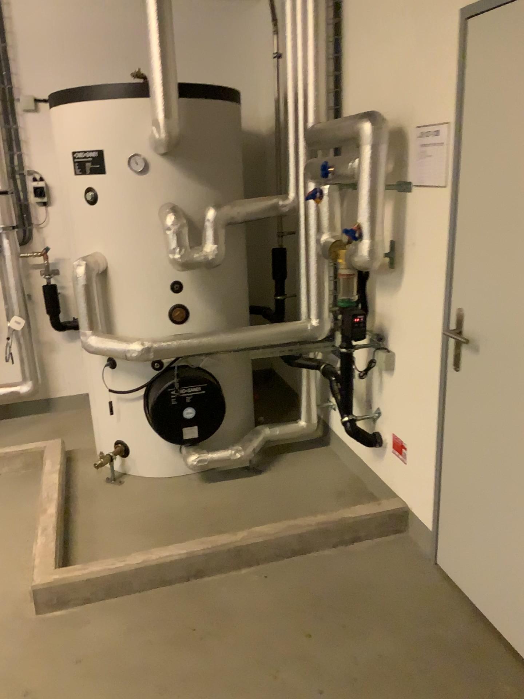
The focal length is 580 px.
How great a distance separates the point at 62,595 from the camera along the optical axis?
220 cm

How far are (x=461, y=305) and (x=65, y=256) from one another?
2056 mm

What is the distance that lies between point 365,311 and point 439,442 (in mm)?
644

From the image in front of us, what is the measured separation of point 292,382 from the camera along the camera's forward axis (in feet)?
13.5

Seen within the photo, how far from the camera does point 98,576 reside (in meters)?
2.23

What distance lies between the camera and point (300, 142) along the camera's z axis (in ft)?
9.26

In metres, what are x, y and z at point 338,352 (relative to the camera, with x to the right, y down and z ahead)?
(0.41, 0.05, 3.04)

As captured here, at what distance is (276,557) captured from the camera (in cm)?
243

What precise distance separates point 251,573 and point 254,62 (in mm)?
3087

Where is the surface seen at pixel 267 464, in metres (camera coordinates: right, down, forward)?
(0.04, 0.68, 3.25)

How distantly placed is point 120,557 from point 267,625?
665 mm

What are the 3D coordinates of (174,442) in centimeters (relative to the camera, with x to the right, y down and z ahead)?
(-45, 52, 303)

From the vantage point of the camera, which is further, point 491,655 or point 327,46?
point 327,46

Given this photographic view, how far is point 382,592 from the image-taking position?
2230 millimetres

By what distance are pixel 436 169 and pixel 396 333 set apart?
725mm

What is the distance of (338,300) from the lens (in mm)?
2607

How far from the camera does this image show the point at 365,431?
292 cm

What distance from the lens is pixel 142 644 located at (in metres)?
2.03

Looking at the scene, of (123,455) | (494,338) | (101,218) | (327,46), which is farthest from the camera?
(123,455)

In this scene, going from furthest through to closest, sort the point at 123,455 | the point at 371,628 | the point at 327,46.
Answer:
the point at 123,455 > the point at 327,46 > the point at 371,628

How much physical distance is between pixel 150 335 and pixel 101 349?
248 mm

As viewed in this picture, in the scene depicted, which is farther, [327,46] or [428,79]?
[327,46]

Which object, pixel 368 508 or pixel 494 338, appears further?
pixel 368 508
